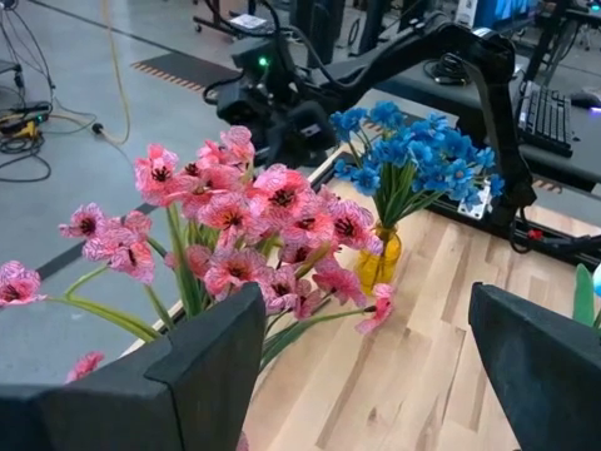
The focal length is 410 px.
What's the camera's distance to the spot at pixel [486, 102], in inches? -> 24.0 inches
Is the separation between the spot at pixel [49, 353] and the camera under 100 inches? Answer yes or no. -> yes
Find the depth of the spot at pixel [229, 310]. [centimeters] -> 8.9 centimeters
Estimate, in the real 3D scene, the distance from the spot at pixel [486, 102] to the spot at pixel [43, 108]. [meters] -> 2.848 meters
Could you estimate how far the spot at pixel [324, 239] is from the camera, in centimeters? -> 20.7 centimeters
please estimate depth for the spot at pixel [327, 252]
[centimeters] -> 23.6 centimeters
